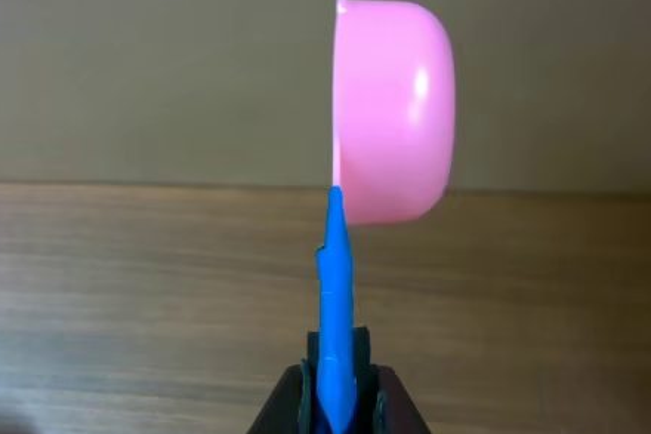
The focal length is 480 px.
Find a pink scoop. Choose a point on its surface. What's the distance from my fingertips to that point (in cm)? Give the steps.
Where the fingertips would meet: pixel (341, 390), depth ≈ 9.5 cm
Pink scoop: pixel (395, 86), depth ≈ 13.2 cm
Forward = object depth - fingertip depth = 13.2 - 9.5 = 3.7 cm
Right of the fingertips ≈ 1.5 cm
Down from the fingertips ≈ -7.0 cm
Straight-line distance = √(forward² + right² + down²) = √(3.7² + 1.5² + (-7.0)²) = 8.1 cm
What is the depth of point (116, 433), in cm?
38.4
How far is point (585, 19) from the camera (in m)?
0.383
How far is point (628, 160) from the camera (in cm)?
50.9
